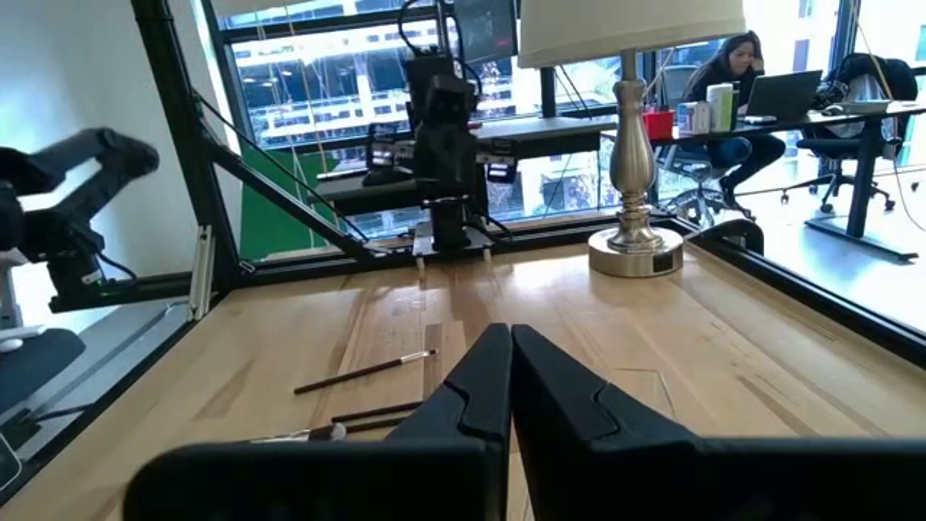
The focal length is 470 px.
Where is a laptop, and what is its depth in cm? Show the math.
Position in the image: (783, 93)
Edge pixels: (751, 96), (813, 96)
Span in pixels = 813 − 751 = 62 px
Real span ≈ 33.8 cm
Distance = focal length × real span / span in pixels = 470 × 33.8 / 62 = 256.2 cm
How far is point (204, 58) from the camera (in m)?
3.03
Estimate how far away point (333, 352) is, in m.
0.52
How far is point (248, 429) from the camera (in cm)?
40.3
